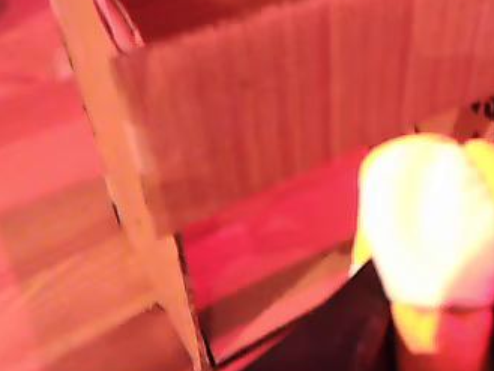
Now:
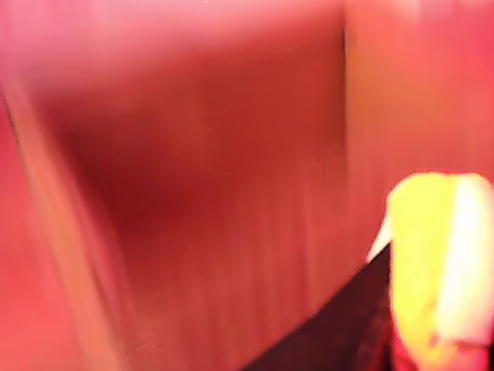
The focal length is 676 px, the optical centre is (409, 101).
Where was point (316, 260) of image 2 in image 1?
[338, 63]
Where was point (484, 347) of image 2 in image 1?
on the gripper
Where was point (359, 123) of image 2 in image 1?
out of view
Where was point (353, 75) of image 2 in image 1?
out of view
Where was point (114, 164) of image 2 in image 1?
out of view
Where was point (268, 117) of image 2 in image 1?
out of view
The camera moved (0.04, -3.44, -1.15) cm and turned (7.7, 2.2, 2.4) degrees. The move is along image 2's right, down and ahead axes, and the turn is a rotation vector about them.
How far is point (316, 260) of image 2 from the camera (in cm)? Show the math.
Same point in image 1: (338, 63)
Lens distortion: small
Without the rotation = (338, 63) rotated by (-7.7, -2.2, -2.4) degrees = (312, 158)
Disparity in y = 158 - 260 = -102 px
Pixels from centre = 158 - 101 = 57 px
Depth = (focal length * move down - pixels from centre * move ahead) / disparity = (676 * (-3.44) - 57 * (-1.15)) / (-102) = (-2325.44 - (-65.55)) / (-102) = -2259.89 / (-102) = 22.2 cm
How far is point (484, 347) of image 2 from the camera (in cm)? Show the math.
Same point in image 1: it moves with the camera, so can't triangulate
Estimated depth ≈ 8.8 cm
